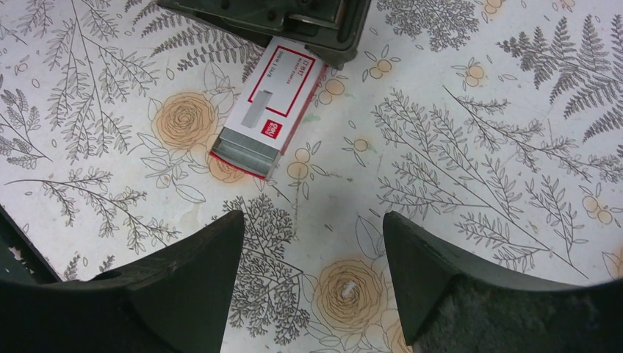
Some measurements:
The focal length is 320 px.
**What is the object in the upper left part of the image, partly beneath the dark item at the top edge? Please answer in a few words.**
A small red and white box

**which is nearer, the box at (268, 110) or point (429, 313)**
point (429, 313)

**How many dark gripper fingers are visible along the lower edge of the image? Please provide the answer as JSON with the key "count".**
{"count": 2}

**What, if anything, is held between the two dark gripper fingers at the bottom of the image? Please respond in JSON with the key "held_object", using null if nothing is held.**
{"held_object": null}

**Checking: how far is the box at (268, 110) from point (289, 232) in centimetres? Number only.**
7.4

